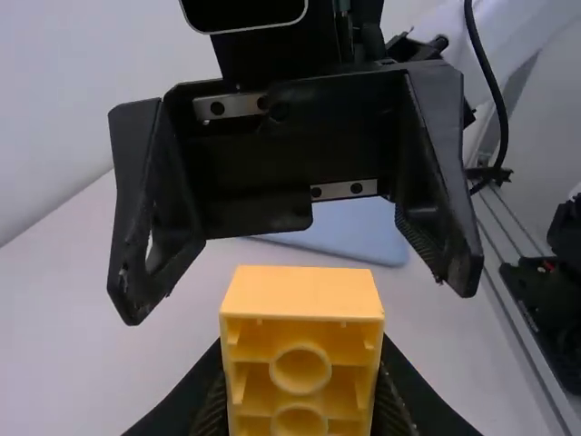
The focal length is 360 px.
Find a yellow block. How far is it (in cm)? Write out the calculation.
Position in the image: (301, 329)
Edge pixels: (222, 351), (379, 351)
Size in pixels = 379 - 222 = 157 px
Physical size ≈ 3.3 cm
Depth = focal length * physical size / size in pixels = 360 * 3.3 / 157 = 7.6 cm
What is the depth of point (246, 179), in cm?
15.6
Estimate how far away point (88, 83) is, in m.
0.596
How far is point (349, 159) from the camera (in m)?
0.153
